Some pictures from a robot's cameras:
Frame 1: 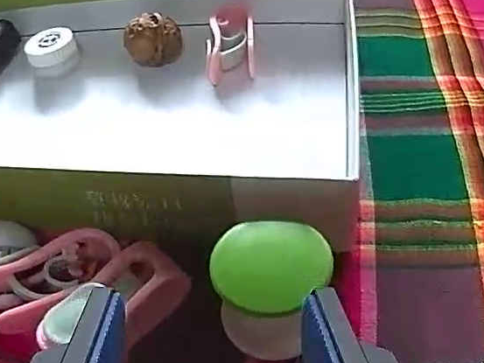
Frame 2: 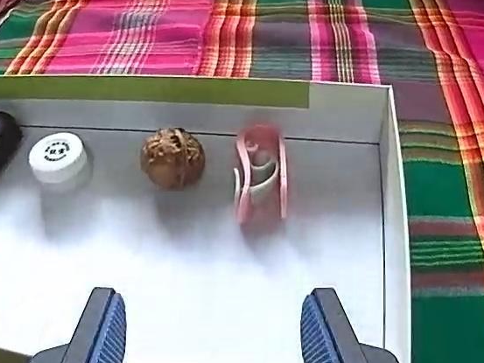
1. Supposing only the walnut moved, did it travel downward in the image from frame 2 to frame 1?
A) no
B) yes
A)
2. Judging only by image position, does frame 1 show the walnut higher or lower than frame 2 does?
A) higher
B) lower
A)
